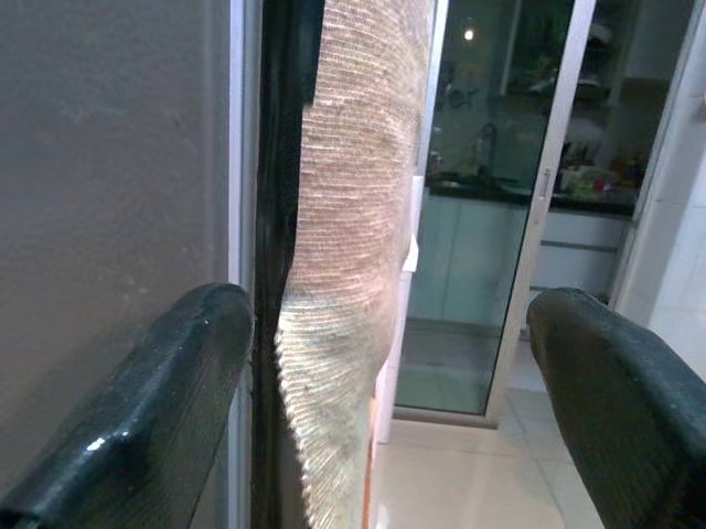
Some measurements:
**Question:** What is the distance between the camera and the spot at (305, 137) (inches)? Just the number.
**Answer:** 3.9

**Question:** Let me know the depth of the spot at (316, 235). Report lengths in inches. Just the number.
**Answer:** 4.7

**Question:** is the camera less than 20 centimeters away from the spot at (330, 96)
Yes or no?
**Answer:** Yes.

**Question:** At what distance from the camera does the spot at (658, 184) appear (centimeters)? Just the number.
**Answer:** 118.2

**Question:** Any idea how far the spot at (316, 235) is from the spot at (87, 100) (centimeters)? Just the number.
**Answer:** 6.3

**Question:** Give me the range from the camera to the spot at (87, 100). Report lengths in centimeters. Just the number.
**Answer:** 10.7

